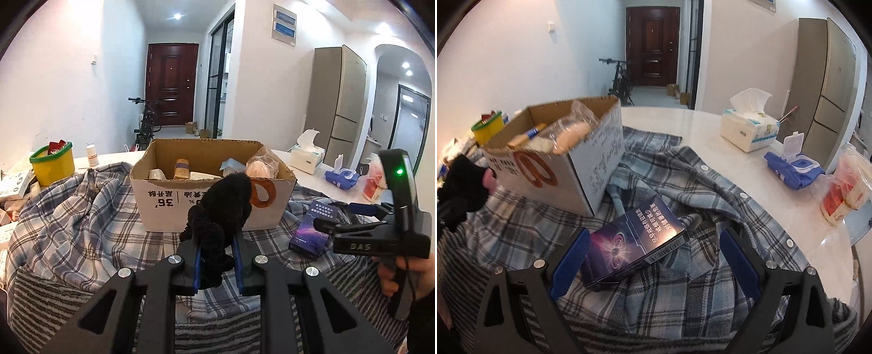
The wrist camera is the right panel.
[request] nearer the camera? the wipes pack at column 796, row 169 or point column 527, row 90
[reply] the wipes pack at column 796, row 169
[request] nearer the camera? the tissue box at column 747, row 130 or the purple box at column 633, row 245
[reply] the purple box
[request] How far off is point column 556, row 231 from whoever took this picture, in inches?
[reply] ~6.6 in
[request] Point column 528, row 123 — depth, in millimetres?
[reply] ~244 mm
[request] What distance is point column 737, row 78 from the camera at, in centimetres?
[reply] ~115.1 cm
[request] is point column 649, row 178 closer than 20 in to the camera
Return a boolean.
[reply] true
